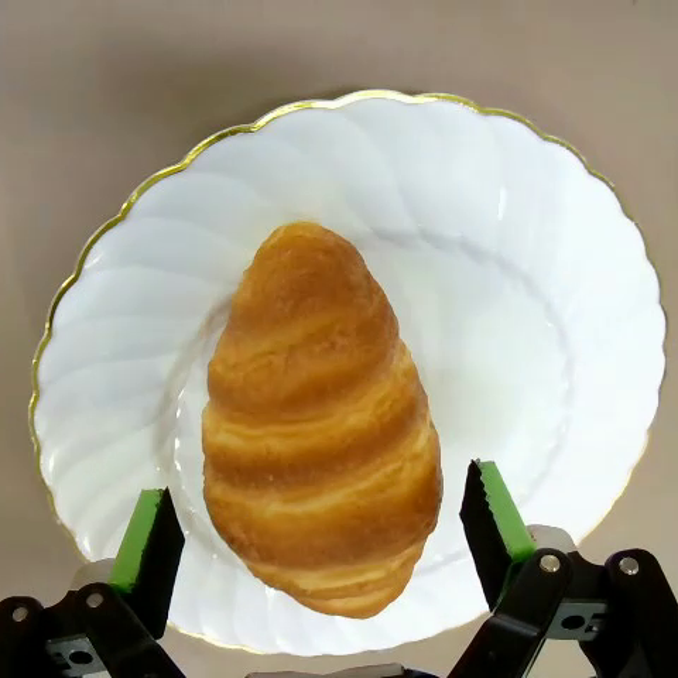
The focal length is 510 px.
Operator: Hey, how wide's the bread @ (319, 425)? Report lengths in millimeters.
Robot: Approx. 61 mm.
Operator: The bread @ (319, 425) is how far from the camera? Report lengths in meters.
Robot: Approx. 0.118 m.
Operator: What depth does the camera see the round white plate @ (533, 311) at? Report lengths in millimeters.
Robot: Approx. 145 mm.
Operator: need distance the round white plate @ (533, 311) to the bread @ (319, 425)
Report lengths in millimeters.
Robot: Approx. 80 mm.
